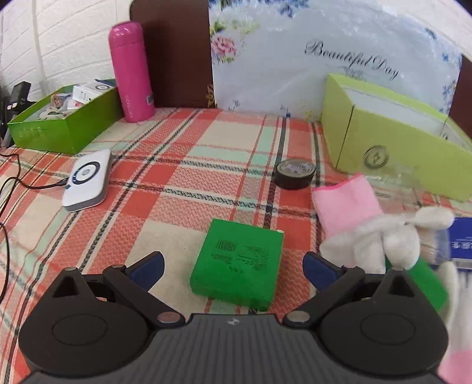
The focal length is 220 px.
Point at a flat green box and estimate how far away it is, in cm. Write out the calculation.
Pixel: (239, 265)
Opposite edges: (198, 256), (278, 272)
Span in pixels = √((278 - 198)² + (272 - 256)²) = 82 px
True span ≈ 6.0 cm
Depth = focal length × true span / span in pixels = 220 × 6.0 / 82 = 16.1 cm
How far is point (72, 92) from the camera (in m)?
0.36
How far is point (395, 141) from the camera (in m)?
0.20
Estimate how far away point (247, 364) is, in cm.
4.2
